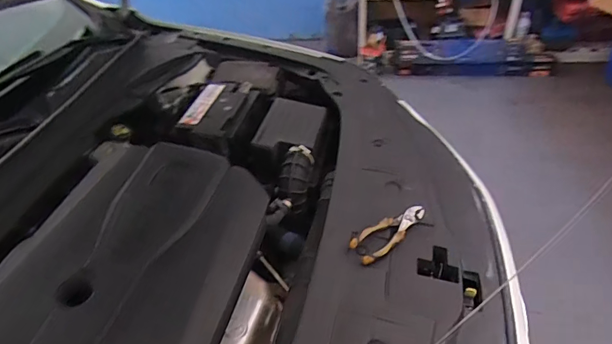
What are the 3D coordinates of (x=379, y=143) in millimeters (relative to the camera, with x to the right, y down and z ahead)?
(189, -74, 1071)

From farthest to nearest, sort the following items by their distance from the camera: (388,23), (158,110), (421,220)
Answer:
(388,23)
(158,110)
(421,220)

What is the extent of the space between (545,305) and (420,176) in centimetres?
87.8

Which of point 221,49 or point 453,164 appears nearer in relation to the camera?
point 453,164

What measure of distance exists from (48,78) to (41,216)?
349 millimetres

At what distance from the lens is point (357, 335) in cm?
71.7

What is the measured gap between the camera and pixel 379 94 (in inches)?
49.59

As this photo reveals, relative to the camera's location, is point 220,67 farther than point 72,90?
Yes

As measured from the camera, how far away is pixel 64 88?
3.534ft

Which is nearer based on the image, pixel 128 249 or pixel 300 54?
pixel 128 249

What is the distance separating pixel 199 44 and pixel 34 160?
613mm

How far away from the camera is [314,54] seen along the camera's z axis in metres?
1.370

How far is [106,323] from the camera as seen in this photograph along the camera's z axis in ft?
2.261

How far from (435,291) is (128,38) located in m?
1.240

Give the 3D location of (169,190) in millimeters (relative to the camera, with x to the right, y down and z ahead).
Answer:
(-286, 38, 874)

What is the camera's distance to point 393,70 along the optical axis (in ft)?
8.874

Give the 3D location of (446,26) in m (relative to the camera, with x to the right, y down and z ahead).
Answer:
(0.901, -0.933, 2.658)

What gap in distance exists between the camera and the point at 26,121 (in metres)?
0.940

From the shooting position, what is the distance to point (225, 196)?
918 millimetres

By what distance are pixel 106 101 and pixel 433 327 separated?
0.990 m

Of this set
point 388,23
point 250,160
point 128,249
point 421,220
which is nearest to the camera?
point 128,249

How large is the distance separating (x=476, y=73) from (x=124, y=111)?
7.493 ft

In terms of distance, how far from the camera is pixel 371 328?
2.350 feet
